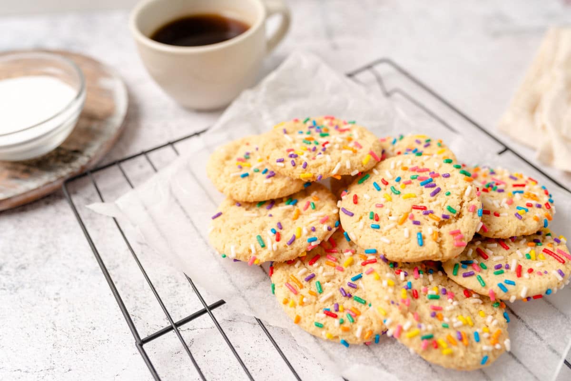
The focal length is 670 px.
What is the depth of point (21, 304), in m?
0.357
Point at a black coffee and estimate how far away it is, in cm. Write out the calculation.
Position in the image: (199, 29)
Opposite edges: (151, 35), (249, 26)
Size in pixels = √((249 − 151)² + (35 − 26)²) = 98 px
Actual size ≈ 6.7 cm
Depth = focal length × actual size / size in pixels = 670 × 6.7 / 98 = 45.8 cm
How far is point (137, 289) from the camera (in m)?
0.361
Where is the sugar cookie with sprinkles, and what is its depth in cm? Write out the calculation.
Position in the image: (437, 315)
Opposite edges: (363, 272), (508, 350)
Size in pixels = √((508 − 363)² + (350 − 272)²) = 165 px
Actual size ≈ 7.6 cm
Depth = focal length × actual size / size in pixels = 670 × 7.6 / 165 = 30.9 cm
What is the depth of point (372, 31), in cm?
56.9
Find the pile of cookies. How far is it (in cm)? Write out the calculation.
Position in the image: (386, 236)
Opposite edges: (209, 176), (563, 285)
Size in pixels = √((563 − 209)² + (285 − 176)²) = 370 px
Actual size ≈ 18.3 cm
Depth = focal length × actual size / size in pixels = 670 × 18.3 / 370 = 33.1 cm
